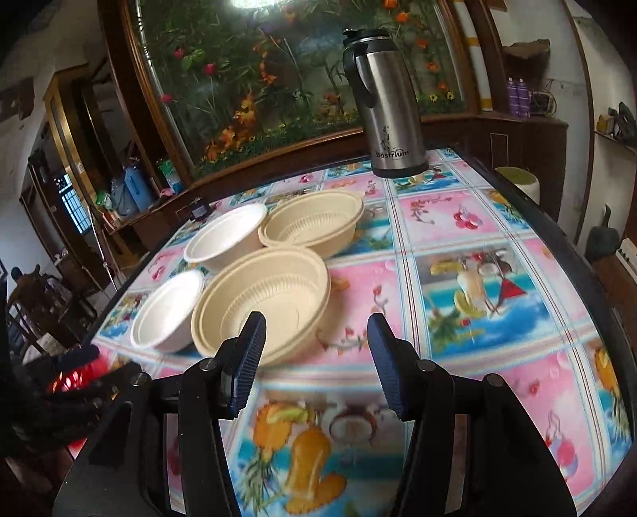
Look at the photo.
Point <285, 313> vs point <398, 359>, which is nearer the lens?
Point <398, 359>.

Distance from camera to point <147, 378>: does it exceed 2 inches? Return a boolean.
True

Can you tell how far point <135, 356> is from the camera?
10.4 inches.

